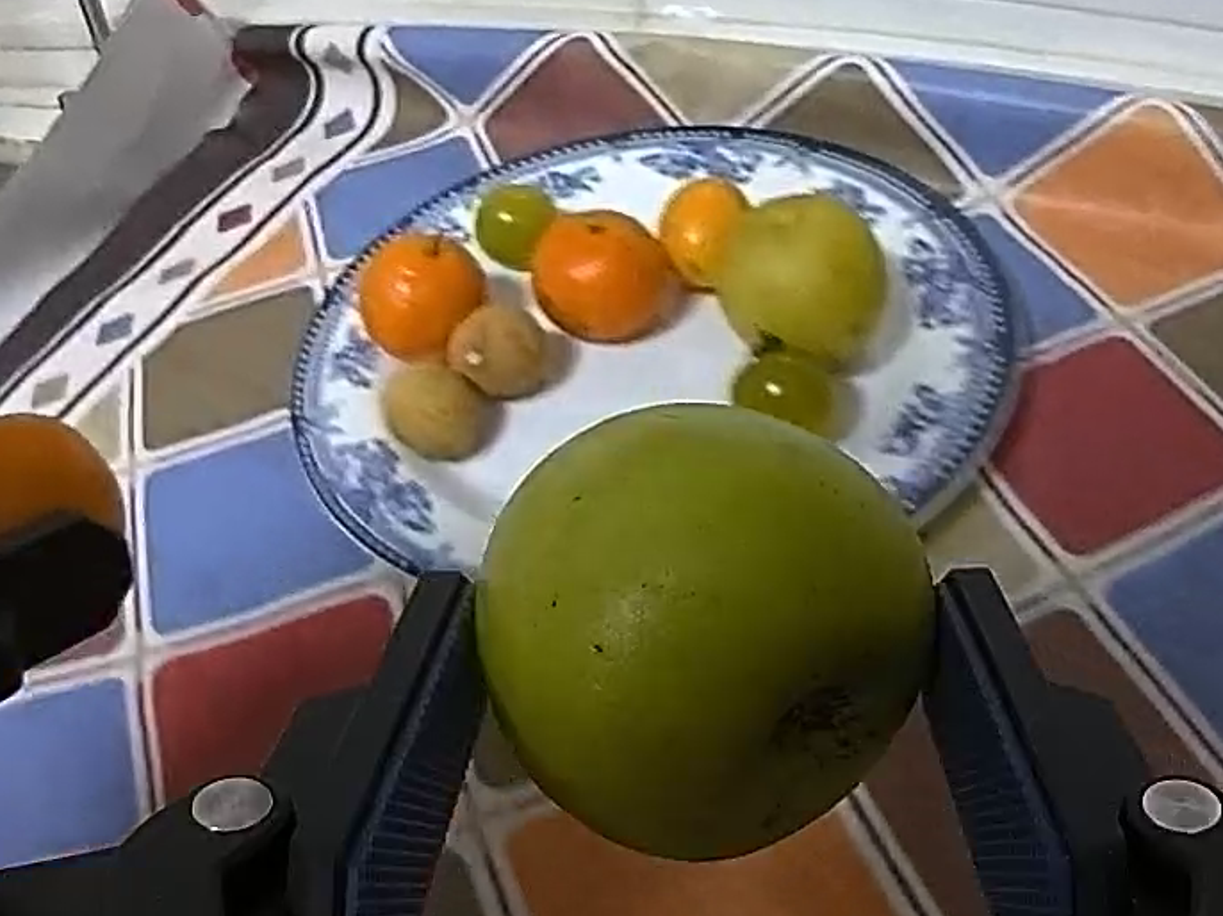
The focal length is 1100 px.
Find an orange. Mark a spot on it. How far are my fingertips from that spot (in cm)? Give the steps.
Where the fingertips would meet: pixel (713, 601), depth ≈ 12.9 cm
Orange: pixel (425, 282), depth ≈ 32.1 cm
Forward = object depth − fingertip depth = 32.1 − 12.9 = 19.2 cm
Right of the fingertips ≈ -8.4 cm
Down from the fingertips ≈ -4.1 cm
Total distance = √(forward² + right² + down²) = √(19.2² + (-8.4)² + (-4.1)²) = 21.4 cm
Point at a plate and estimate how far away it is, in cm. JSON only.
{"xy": [931, 387], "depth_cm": 30.1}
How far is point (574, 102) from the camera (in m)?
0.432
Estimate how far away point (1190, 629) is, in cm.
24.1
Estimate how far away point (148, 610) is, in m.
0.268
